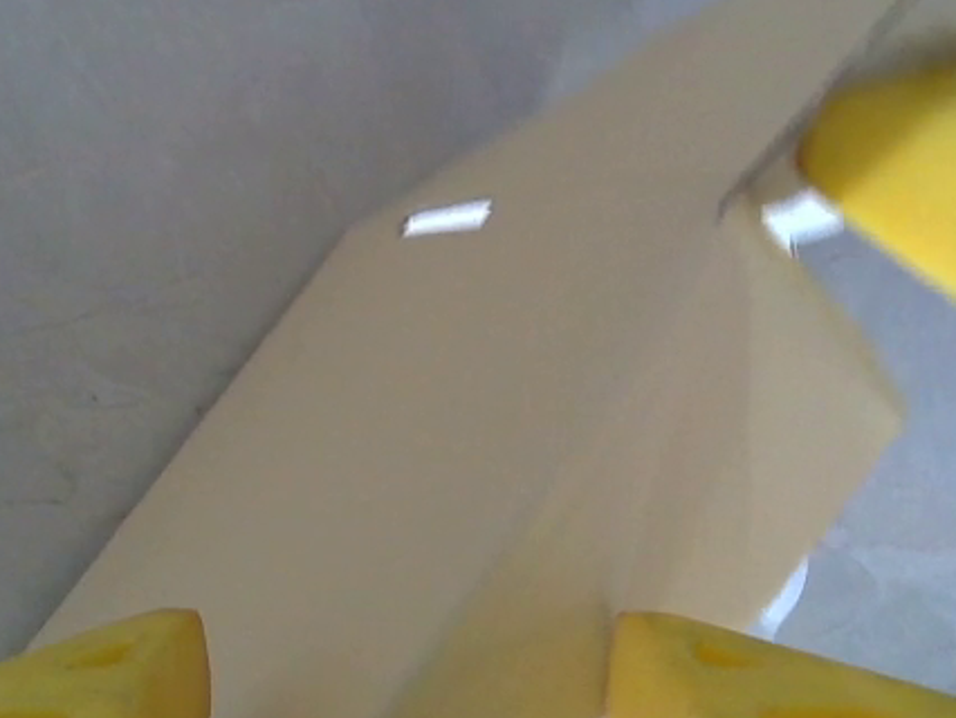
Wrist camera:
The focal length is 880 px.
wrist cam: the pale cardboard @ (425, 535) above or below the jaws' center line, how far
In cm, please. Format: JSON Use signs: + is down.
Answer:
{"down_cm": -0.4}
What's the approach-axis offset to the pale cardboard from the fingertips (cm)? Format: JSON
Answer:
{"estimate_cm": 1.5}
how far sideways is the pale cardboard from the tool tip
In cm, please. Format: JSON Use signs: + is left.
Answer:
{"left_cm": -0.2}
